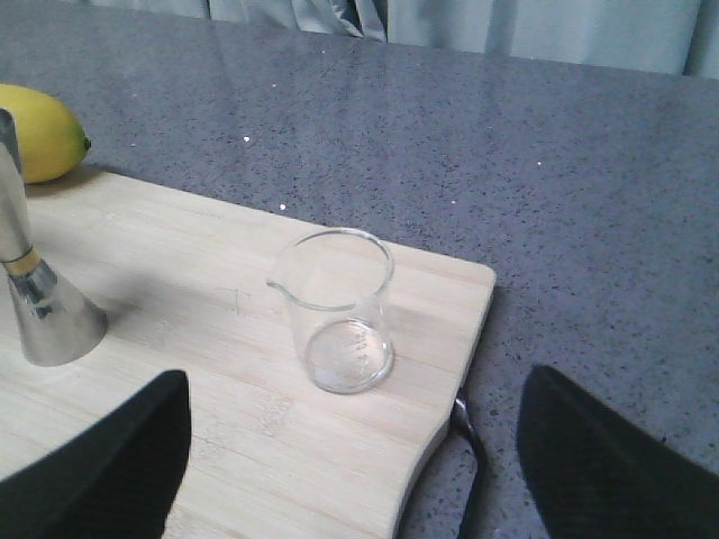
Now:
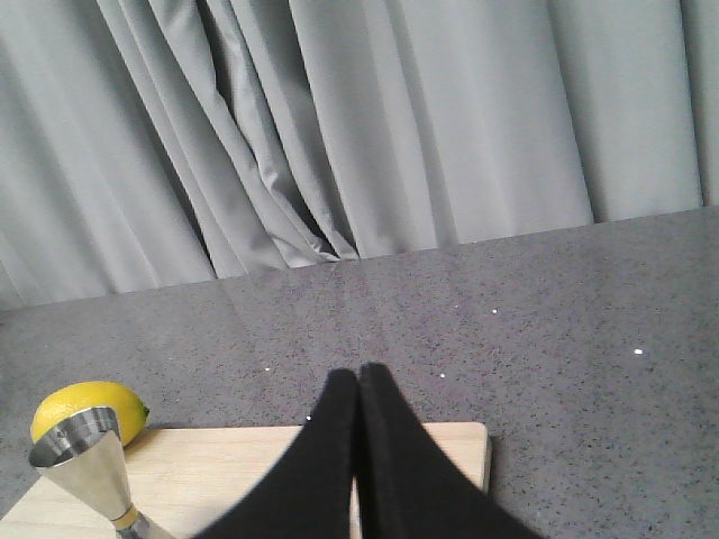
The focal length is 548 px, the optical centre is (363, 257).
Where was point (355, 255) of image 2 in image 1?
[382, 35]
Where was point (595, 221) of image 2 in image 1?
[685, 73]
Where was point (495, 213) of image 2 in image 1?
[570, 28]
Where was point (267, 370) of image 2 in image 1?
[246, 140]
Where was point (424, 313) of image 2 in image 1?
[448, 125]
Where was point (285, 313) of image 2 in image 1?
[282, 81]
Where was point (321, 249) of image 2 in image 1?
[344, 16]
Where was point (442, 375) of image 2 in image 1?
[452, 201]
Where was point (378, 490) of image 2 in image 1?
on the gripper
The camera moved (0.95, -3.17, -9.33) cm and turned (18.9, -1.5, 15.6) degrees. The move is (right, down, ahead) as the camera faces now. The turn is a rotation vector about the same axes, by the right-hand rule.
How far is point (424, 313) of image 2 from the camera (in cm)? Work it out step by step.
In image 1: (448, 125)
Lens distortion: small
With the camera's turn undone = (448, 125) rotated by (-18.9, 1.5, -15.6) degrees = (446, 287)
Shift in y = 287 - 313 = -26 px
Pixels from centre = 287 - 257 = 30 px
Depth = (focal length * move down - pixels from centre * move ahead) / shift = (548 * (-3.17) - 30 * (-9.33)) / (-26) = (-1737.16 - (-279.9)) / (-26) = -1457.26 / (-26) = 56.0 cm
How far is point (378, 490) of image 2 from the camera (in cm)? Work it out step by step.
In image 1: it moves with the camera, so can't triangulate
Depth by eye ≈ 7.6 cm
